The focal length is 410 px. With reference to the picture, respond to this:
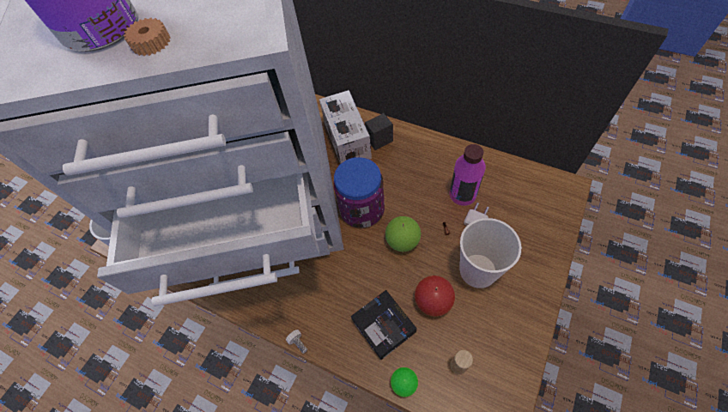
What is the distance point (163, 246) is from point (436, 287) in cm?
38.7

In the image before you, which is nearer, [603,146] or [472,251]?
[472,251]

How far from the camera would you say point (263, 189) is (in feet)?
1.92

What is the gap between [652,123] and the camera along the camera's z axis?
1.56 metres

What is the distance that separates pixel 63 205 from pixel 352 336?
1.46 m

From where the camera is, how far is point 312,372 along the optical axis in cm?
120.7

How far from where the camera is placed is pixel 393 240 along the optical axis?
686 mm

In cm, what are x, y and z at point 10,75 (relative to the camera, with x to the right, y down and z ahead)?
(-31.7, -11.8, 37.1)

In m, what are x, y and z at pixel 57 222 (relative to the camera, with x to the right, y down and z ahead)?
(-1.139, 0.062, 1.532)

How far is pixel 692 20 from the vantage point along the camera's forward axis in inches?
63.26

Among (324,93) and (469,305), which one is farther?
(324,93)

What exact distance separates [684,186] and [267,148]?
1551mm

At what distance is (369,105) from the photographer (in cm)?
115.0

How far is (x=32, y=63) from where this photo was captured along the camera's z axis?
0.38 m

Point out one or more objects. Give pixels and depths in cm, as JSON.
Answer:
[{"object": "cup", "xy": [488, 251], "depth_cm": 68.8}, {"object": "box", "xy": [384, 324], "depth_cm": 63.4}, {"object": "gear", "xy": [147, 36], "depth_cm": 36.3}, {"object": "bolt", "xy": [296, 340], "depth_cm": 64.3}]

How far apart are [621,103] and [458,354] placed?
1.962 feet

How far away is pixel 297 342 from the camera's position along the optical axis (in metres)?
0.64

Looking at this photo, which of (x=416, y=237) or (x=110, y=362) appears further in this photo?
(x=110, y=362)
